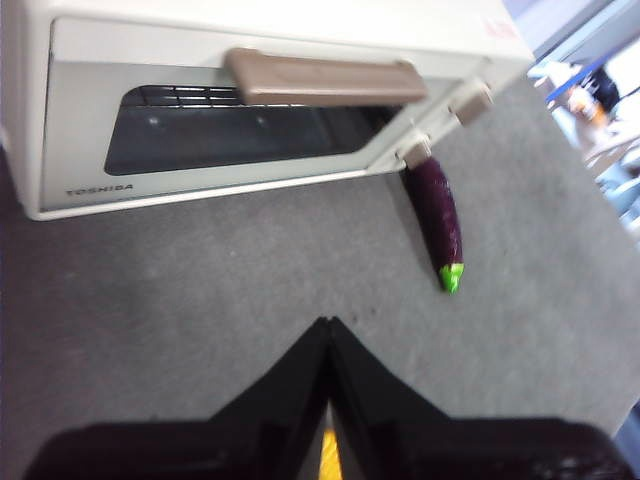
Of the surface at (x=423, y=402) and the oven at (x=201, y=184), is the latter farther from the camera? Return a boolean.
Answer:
True
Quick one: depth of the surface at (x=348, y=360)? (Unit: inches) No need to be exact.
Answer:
4 in.
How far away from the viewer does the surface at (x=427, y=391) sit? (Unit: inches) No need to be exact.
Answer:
17 in.
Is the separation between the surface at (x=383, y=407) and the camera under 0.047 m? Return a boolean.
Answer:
False
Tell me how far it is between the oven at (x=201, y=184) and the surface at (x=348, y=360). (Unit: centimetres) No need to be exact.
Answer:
28 cm.
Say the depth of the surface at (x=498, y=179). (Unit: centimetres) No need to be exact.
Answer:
65 cm.
